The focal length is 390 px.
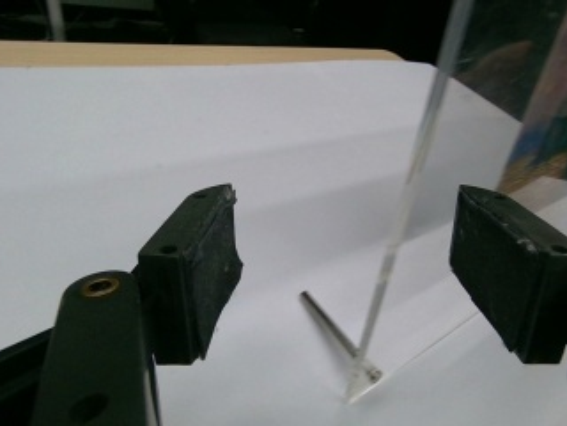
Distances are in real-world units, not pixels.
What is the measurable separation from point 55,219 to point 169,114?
0.505ft

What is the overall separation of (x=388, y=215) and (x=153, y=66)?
0.301 m

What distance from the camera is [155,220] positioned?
0.273m

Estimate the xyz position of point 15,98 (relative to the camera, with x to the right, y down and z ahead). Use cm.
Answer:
(-22.1, -9.5, 33.8)

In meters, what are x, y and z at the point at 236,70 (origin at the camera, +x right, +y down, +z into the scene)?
(-0.055, -0.172, 0.471)

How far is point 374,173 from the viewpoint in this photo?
14.70 inches

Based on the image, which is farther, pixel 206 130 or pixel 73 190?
pixel 206 130

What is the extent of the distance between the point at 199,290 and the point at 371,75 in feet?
1.798

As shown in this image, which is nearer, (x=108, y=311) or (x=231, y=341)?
(x=108, y=311)

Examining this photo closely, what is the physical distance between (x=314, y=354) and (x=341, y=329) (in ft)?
0.084

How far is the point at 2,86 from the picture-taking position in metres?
0.348

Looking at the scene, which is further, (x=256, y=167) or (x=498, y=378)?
(x=256, y=167)

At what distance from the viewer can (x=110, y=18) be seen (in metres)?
1.883

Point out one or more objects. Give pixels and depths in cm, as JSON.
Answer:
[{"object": "pin", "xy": [333, 327], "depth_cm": 23.4}]

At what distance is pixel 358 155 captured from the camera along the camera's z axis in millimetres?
391

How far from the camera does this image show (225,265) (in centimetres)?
9.7

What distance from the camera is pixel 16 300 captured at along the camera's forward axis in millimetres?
213

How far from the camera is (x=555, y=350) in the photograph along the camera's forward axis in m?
0.073
